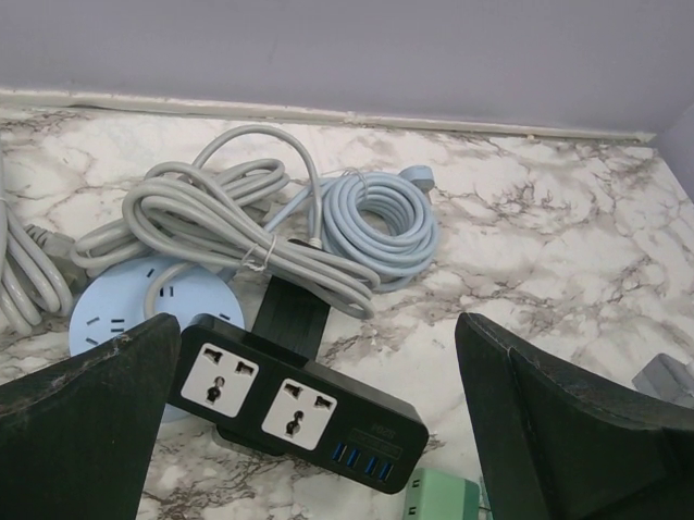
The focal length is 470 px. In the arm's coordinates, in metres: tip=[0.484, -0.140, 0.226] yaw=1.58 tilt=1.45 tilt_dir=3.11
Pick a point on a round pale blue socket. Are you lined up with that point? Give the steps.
Round pale blue socket: pixel (111, 302)
Spot straight below the gripper: (238, 432)
Offset right in the image: about -0.087 m
Offset up in the image: about 0.079 m
Image right, in the arm's axes = (cos(yaw), sin(yaw)) = (cos(1.58), sin(1.58)) = (-0.009, 1.000)
Image up, in the arm's axes = (-sin(yaw), cos(yaw)) = (-1.000, -0.009)
Move = offset right * image right + offset up * image up = -0.087 * (-0.009, 1.000) + 0.079 * (-1.000, -0.009) = (-0.078, -0.088) m
Goal = tip + move = (0.484, -0.140) + (-0.078, -0.088) = (0.406, -0.228) m
Distance to move = sqrt((-0.078)^2 + (-0.088)^2) = 0.118 m
Lined up (within 0.02 m)? 0.118 >= 0.02, so no
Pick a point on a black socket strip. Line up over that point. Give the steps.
Black socket strip: pixel (296, 400)
Spot straight below the gripper: (238, 432)
Offset right in the image: about 0.028 m
Offset up in the image: about 0.016 m
Image right, in the arm's axes = (cos(yaw), sin(yaw)) = (cos(1.58), sin(1.58)) = (-0.009, 1.000)
Image up, in the arm's axes = (-sin(yaw), cos(yaw)) = (-1.000, -0.009)
Move = offset right * image right + offset up * image up = 0.028 * (-0.009, 1.000) + 0.016 * (-1.000, -0.009) = (-0.016, 0.028) m
Goal = tip + move = (0.484, -0.140) + (-0.016, 0.028) = (0.468, -0.112) m
Distance to move = sqrt((-0.016)^2 + 0.028^2) = 0.032 m
Lined up already (within 0.02 m)? 0.032 >= 0.02, so no
